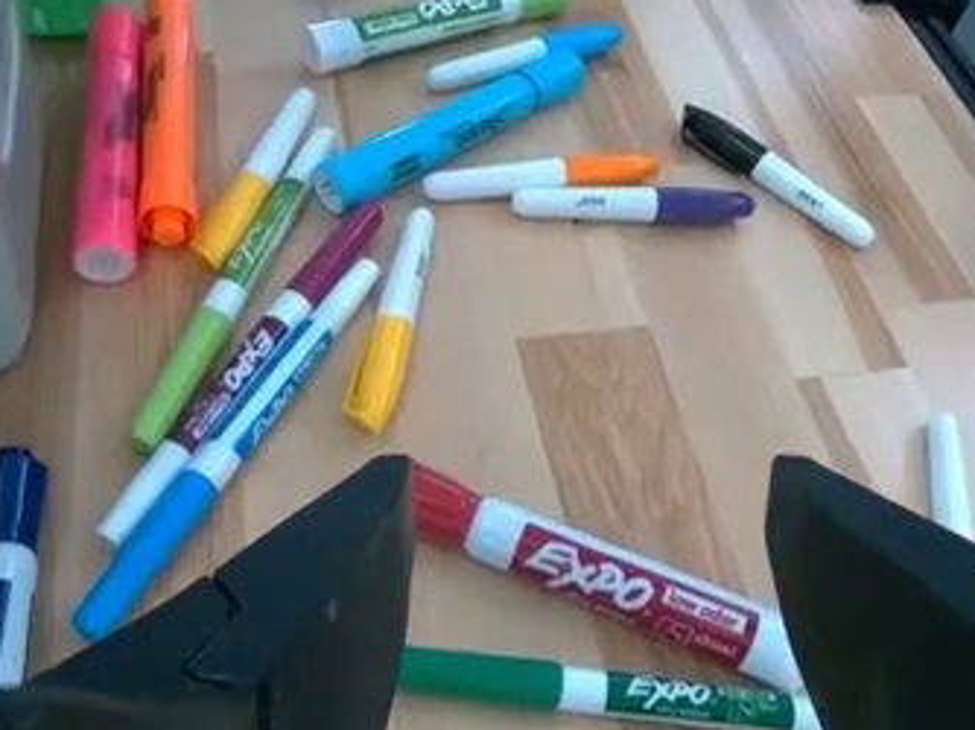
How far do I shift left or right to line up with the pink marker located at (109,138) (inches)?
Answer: 5.6 in left
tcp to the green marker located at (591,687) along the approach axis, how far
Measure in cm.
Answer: 9.3 cm
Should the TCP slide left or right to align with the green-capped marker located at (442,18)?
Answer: left
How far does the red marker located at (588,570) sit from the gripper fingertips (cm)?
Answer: 14.1 cm
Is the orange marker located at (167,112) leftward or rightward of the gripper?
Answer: left
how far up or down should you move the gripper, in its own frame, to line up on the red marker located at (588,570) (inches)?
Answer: 3.3 in down
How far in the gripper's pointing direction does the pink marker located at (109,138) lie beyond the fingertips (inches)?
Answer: 8.4 in
